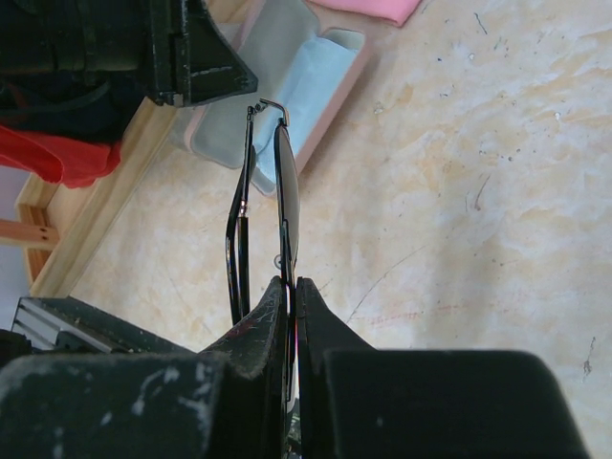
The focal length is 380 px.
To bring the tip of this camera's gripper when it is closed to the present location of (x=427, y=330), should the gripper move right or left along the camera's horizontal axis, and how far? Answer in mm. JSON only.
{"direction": "right", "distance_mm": 94}

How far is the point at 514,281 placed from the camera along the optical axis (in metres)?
0.250

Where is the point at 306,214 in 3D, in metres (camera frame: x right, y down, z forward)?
(0.000, -0.017, 0.362)

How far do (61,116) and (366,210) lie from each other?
1.171ft

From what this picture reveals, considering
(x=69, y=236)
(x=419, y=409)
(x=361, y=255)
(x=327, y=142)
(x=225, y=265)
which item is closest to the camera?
(x=419, y=409)

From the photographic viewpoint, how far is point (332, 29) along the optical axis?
0.329 m

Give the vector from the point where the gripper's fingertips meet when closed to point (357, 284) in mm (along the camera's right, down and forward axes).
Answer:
(47, 24, 168)

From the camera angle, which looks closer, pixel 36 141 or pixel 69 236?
pixel 36 141

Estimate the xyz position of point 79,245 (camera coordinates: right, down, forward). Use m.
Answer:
(-0.343, 0.019, 0.564)

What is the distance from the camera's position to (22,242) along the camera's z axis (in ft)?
2.010

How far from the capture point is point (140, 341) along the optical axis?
0.484 meters

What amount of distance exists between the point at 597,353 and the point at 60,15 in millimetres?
365

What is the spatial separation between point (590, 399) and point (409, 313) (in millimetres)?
117

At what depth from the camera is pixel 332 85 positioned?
0.333 meters

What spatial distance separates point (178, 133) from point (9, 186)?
18.12 inches

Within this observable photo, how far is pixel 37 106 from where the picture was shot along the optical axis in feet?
1.266

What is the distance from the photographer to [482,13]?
0.298m

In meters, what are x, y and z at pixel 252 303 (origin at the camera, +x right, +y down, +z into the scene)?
(-0.053, 0.071, 0.378)

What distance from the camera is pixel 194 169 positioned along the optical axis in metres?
0.478

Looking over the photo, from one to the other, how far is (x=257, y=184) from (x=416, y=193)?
0.146m

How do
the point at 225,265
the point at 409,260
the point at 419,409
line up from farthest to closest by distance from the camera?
the point at 225,265 > the point at 409,260 > the point at 419,409

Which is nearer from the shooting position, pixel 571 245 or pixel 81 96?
pixel 571 245

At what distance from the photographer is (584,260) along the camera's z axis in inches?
9.05

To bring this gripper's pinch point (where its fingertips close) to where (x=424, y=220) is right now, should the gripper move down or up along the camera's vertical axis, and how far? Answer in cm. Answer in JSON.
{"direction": "up", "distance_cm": 3.0}

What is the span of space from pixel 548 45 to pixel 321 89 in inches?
6.92

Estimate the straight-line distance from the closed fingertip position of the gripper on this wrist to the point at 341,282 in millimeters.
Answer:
181
